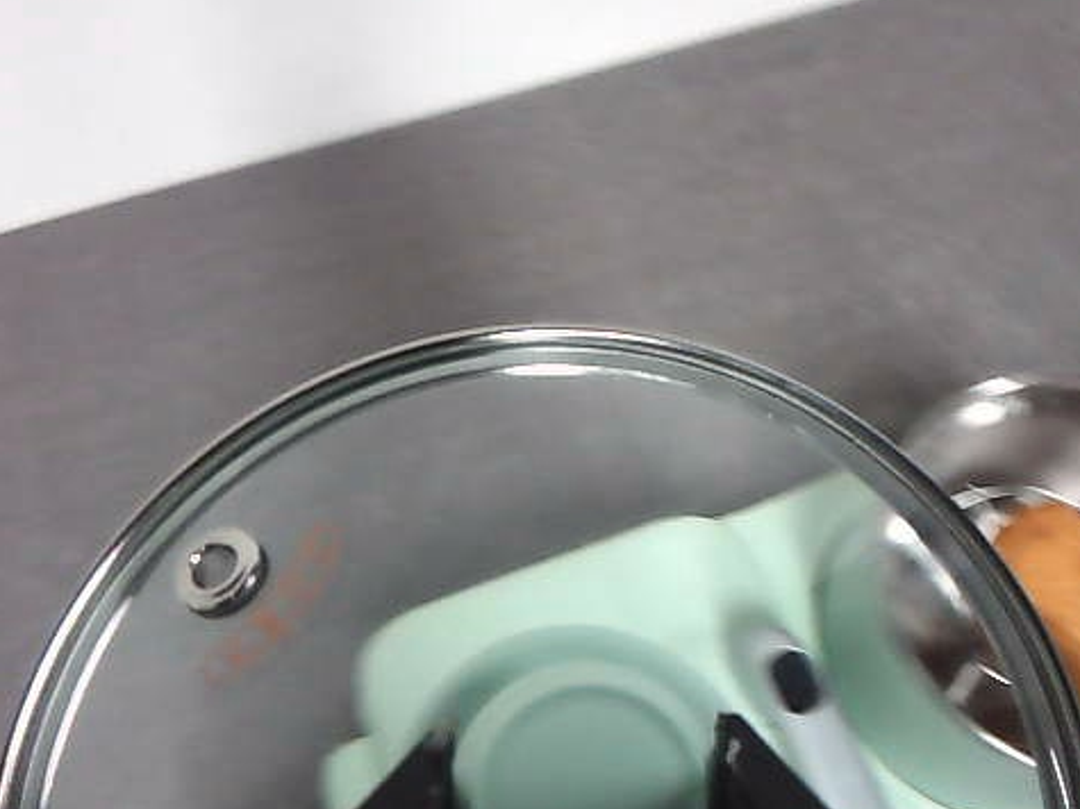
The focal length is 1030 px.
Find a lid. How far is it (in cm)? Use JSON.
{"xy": [576, 589], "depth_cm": 40.7}
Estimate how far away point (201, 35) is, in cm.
51.1
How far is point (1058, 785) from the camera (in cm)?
15.7
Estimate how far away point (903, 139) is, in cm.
62.4
